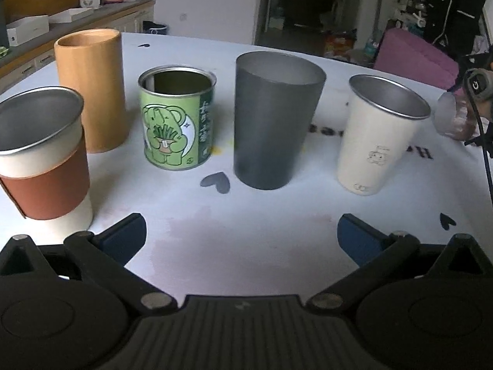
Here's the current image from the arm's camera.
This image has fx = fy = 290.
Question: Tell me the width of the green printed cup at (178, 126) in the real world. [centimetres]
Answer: 6.1 centimetres or so.

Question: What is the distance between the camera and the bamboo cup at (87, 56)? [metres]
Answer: I'd say 0.214 metres.

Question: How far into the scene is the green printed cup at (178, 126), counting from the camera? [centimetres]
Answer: Around 24.0 centimetres.

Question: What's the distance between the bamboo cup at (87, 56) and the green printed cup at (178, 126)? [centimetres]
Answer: Around 10.2 centimetres.

